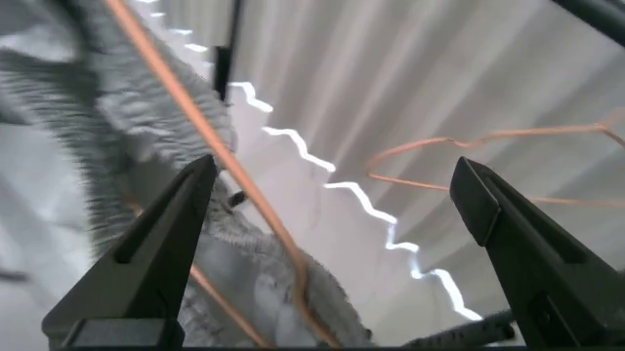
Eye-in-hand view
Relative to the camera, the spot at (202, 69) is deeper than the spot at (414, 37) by 2.3 feet.
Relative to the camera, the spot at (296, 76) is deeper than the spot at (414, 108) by 0.9 feet.
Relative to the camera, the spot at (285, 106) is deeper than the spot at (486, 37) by 2.2 feet.
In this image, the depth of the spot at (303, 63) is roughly 4.3 feet.
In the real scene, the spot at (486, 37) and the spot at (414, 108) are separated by 1.0 feet, point to point.
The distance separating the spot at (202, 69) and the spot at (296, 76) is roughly 2.0 feet.
